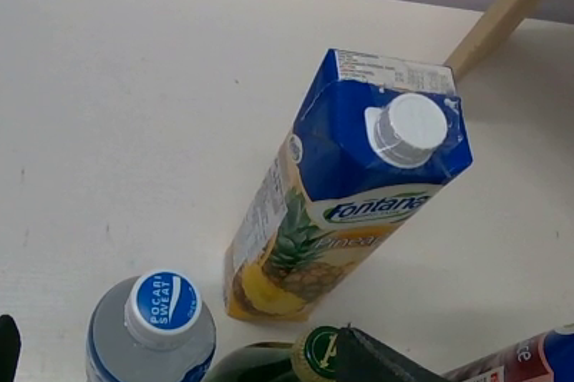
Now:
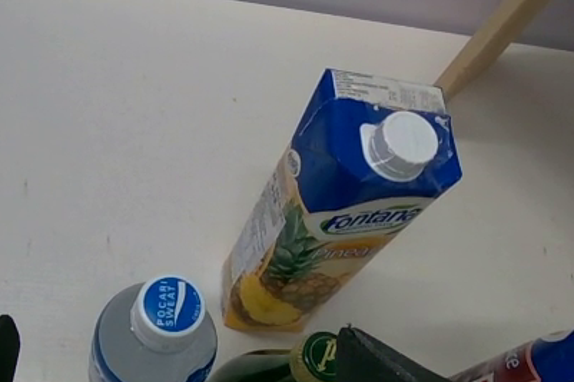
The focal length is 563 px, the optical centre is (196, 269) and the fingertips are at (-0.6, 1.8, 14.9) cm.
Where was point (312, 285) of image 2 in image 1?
[316, 274]
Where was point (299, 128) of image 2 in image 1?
[301, 112]
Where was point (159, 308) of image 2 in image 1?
[153, 305]
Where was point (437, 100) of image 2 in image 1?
[447, 81]
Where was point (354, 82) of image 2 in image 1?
[358, 62]
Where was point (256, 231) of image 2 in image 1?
[258, 219]
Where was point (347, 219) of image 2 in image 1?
[351, 207]
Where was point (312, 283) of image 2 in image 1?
[316, 273]
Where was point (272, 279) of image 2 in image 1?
[275, 269]
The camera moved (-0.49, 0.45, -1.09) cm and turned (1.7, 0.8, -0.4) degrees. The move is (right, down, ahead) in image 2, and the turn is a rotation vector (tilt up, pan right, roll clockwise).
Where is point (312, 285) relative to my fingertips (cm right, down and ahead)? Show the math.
Same point in image 1: (316, 274)
Lens distortion: small
Corrected for the turn = (316, 274) rotated by (-1.7, -0.8, 0.4) degrees = (308, 291)
Disparity in y = 291 - 285 = 6 px, too small to triangulate
Estimated depth ≈ 37.1 cm
Right of the camera = (x - centre x) × depth / focal length = (312 - 196) × 37.1 / 563 = 7.6 cm
Down from the camera = (y - centre y) × depth / focal length = (285 - 269) × 37.1 / 563 = 1.1 cm
From the fingertips = (right, down, depth) - fingertips = (7.6, 1.1, 37.1) - (-0.6, 1.8, 14.9) = (8.2, -0.7, 22.2) cm
Would closing now pinch that exact spot? no
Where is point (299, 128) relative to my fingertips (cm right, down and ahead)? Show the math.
Same point in image 1: (301, 112)
Lens distortion: small
Corrected for the turn = (301, 112) rotated by (-1.7, -0.8, 0.4) degrees = (293, 131)
Disparity in x = 293 - 299 = -6 px, too small to triangulate
Estimated depth ≈ 30.6 cm
Right of the camera = (x - centre x) × depth / focal length = (299 - 196) × 30.6 / 563 = 5.6 cm
Down from the camera = (y - centre y) × depth / focal length = (128 - 269) × 30.6 / 563 = -7.7 cm
From the fingertips = (right, down, depth) - fingertips = (5.6, -7.7, 30.6) - (-0.6, 1.8, 14.9) = (6.2, -9.5, 15.7) cm
Would closing now pinch that exact spot? no
